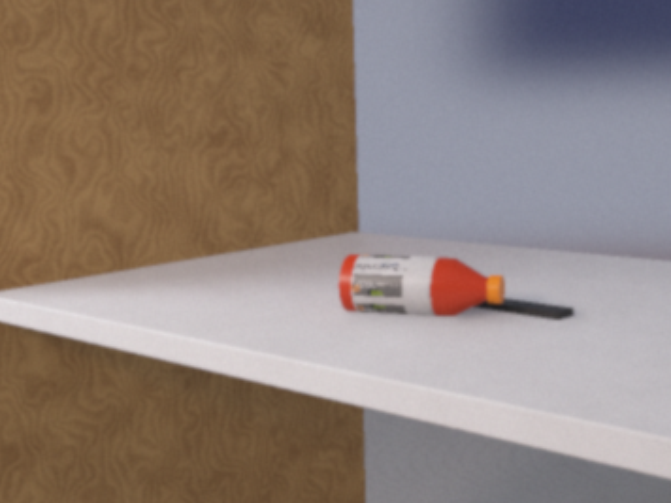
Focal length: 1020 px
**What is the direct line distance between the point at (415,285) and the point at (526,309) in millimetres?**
126mm

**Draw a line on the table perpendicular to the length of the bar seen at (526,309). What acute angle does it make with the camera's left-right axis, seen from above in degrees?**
44 deg

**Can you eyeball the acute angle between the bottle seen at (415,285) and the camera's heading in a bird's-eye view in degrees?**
67 deg

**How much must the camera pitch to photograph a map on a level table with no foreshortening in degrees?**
82 deg

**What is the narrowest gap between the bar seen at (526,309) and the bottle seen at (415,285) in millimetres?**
22mm

